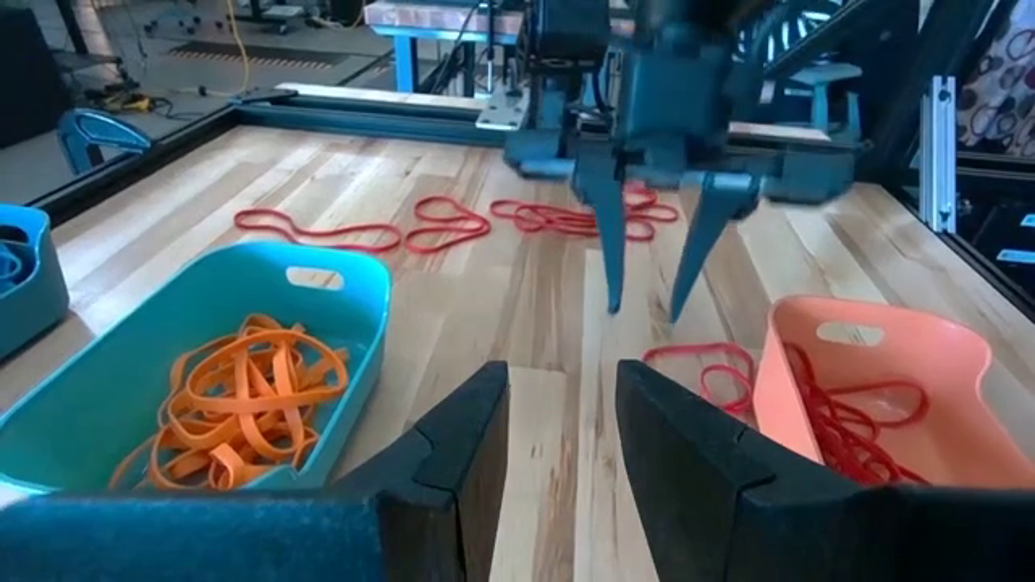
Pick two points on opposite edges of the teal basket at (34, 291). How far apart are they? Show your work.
True size ~ 7.2 cm
Opposite edges: (34, 209), (34, 337)
Apparent size = 337 - 209 = 128 px
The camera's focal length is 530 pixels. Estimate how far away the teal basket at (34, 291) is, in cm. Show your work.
Depth = focal length * true size / apparent size = 530 * 7.2 / 128 = 29.8 cm
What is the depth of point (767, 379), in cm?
25.2
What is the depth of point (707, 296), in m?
0.370
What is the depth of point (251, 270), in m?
0.286
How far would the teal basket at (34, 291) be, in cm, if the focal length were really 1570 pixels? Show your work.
Depth = focal length * true size / apparent size = 1570 * 7.2 / 128 = 88.3 cm
